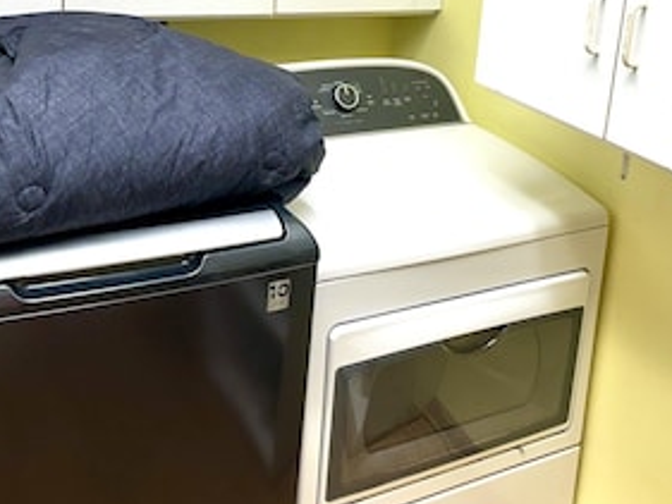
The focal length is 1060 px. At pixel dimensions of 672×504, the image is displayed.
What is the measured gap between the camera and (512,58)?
190 cm

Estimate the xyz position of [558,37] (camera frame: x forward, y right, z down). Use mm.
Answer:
(1786, 384, -372)

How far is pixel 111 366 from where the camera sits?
5.45 feet

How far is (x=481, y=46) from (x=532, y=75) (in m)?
0.16

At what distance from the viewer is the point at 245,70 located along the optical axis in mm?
1743

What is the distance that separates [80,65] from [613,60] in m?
0.83

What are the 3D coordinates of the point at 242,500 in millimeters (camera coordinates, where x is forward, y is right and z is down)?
(1889, -151, 415)

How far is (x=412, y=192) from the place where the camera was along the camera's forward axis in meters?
2.08

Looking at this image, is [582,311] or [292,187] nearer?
[292,187]

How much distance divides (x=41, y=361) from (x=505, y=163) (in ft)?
3.50

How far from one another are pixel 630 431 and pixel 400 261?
2.27 feet

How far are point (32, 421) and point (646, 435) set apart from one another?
46.8 inches

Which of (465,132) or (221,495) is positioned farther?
(465,132)

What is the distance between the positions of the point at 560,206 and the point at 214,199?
2.45 ft

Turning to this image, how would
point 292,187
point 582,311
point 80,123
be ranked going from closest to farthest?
1. point 80,123
2. point 292,187
3. point 582,311

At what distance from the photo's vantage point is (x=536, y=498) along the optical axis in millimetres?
2306

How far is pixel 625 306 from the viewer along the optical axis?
2.15m

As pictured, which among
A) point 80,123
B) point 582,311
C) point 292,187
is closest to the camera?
point 80,123

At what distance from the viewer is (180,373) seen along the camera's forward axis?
1.72 meters

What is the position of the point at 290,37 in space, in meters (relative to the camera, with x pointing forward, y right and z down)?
(2.64, -0.11, -0.54)

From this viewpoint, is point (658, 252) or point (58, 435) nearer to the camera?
point (58, 435)

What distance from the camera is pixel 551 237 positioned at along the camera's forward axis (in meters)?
2.05

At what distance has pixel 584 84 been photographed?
5.72ft
